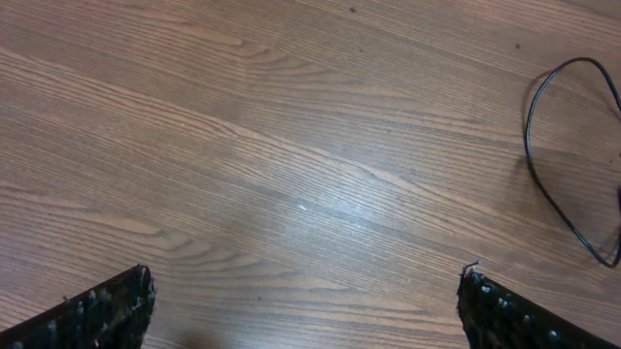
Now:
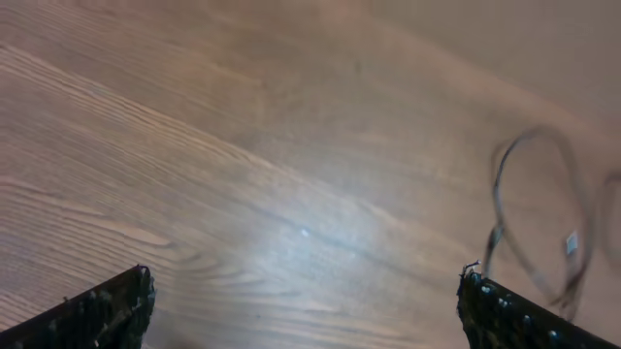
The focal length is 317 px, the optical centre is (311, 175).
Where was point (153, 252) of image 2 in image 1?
[144, 242]
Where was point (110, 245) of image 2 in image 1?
[98, 238]
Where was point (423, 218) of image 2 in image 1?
[438, 178]
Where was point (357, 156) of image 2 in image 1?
[357, 114]
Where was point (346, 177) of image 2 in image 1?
[346, 140]
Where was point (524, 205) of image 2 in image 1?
[562, 150]
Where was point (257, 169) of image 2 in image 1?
[244, 141]
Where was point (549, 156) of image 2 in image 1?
[596, 88]
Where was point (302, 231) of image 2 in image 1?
[299, 205]
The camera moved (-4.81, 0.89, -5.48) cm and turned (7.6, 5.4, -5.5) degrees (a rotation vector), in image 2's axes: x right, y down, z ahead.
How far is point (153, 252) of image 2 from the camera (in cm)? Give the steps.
Same point in image 1: (144, 242)
Lens distortion: small
With the camera's turn undone = (144, 242) rotated by (-7.6, -5.4, 5.5) degrees = (88, 273)
Shift in x = 88 - 153 = -65 px
Pixels from centre = 88 - 311 = -223 px
Depth = (focal length * move right - pixels from centre * move ahead) / shift = (317 * (-4.81) - (-223) * (-5.48)) / (-65) = (-1524.77 - 1222.04) / (-65) = -2746.81 / (-65) = 42.3 cm
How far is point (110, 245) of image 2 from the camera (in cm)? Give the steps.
Same point in image 1: (98, 238)
Lens distortion: small
With the camera's turn undone = (98, 238) rotated by (-7.6, -5.4, 5.5) degrees = (35, 265)
Shift in x = 35 - 110 = -75 px
Pixels from centre = 35 - 311 = -276 px
Depth = (focal length * move right - pixels from centre * move ahead) / shift = (317 * (-4.81) - (-276) * (-5.48)) / (-75) = (-1524.77 - 1512.48) / (-75) = -3037.25 / (-75) = 40.5 cm
